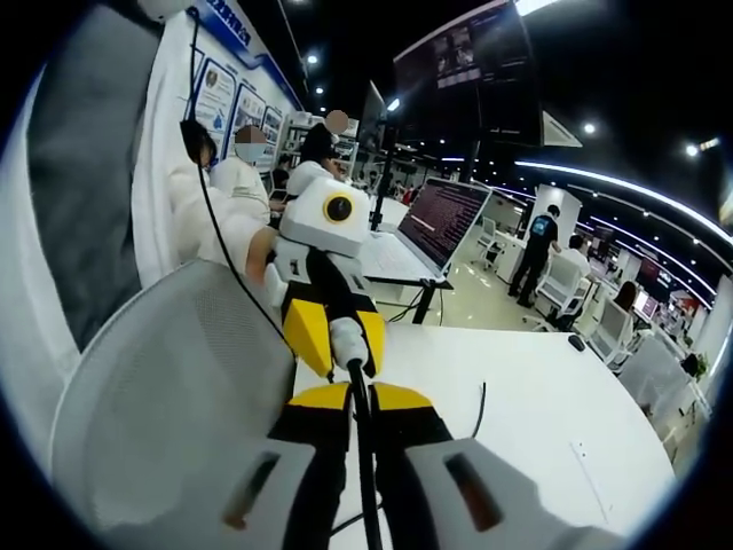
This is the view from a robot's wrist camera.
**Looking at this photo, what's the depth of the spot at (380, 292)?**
Roughly 2.16 m.

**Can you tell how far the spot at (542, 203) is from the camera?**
I'd say 4.47 m.

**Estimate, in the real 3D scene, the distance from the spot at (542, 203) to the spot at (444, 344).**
About 5.91 m.

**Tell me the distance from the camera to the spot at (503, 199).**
It's about 4.86 m away.

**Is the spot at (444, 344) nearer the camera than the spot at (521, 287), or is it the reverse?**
The spot at (444, 344) is nearer the lens.

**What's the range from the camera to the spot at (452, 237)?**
0.56 m, roughly.

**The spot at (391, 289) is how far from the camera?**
Depth: 2.22 m.

